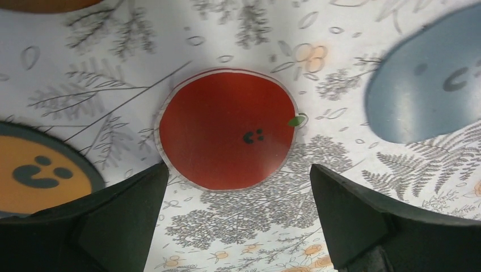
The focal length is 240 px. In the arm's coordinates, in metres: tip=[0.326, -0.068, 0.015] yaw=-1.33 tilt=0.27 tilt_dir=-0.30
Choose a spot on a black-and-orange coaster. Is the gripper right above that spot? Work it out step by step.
Black-and-orange coaster: at (49, 175)
Spot straight below the gripper: (237, 164)
Error right in the picture ~ -0.111 m
Error up in the picture ~ 0.002 m
Picture right, in the arm's axes = (cos(yaw), sin(yaw)) = (cos(-1.33), sin(-1.33)) = (0.238, -0.971)
Picture up, in the arm's axes = (-sin(yaw), cos(yaw)) = (0.971, 0.238)
Move = error right * picture right + error up * picture up = -0.111 * (0.238, -0.971) + 0.002 * (0.971, 0.238) = (-0.024, 0.108) m
Target = tip + move = (0.326, -0.068) + (-0.024, 0.108) = (0.302, 0.040) m
Distance to move = sqrt((-0.024)**2 + 0.108**2) = 0.111 m
Lined up (within 0.02 m)? 0.111 >= 0.02, so no
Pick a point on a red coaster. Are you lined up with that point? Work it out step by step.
Red coaster: at (226, 134)
Spot straight below the gripper: (237, 164)
Error right in the picture ~ -0.007 m
Error up in the picture ~ 0.023 m
Picture right, in the arm's axes = (cos(yaw), sin(yaw)) = (cos(-1.33), sin(-1.33)) = (0.238, -0.971)
Picture up, in the arm's axes = (-sin(yaw), cos(yaw)) = (0.971, 0.238)
Move = error right * picture right + error up * picture up = -0.007 * (0.238, -0.971) + 0.023 * (0.971, 0.238) = (0.021, 0.012) m
Target = tip + move = (0.326, -0.068) + (0.021, 0.012) = (0.347, -0.056) m
Distance to move = sqrt(0.021**2 + 0.012**2) = 0.024 m
Lined up (within 0.02 m)? 0.024 >= 0.02, so no
